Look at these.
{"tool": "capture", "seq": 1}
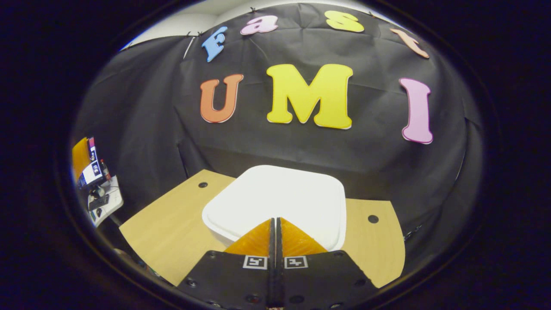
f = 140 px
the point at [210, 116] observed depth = 645 mm
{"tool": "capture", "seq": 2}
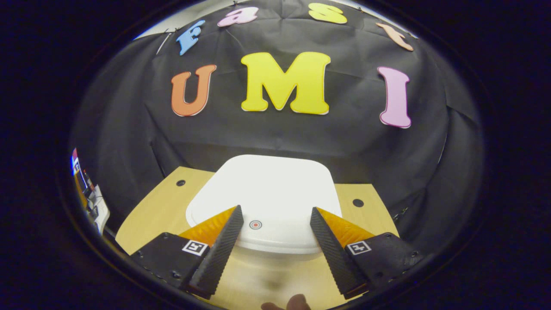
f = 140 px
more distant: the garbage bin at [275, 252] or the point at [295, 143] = the point at [295, 143]
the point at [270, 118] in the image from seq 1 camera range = 553 mm
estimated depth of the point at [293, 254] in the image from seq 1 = 78 mm
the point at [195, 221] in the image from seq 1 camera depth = 412 mm
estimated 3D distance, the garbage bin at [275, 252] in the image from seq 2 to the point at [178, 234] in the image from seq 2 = 432 mm
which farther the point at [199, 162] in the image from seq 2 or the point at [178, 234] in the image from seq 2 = the point at [199, 162] in the image from seq 2
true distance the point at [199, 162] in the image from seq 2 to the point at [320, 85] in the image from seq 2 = 704 mm
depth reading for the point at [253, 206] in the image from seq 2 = 163 mm
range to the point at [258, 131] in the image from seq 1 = 588 mm
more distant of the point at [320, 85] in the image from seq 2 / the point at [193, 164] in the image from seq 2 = the point at [193, 164] in the image from seq 2
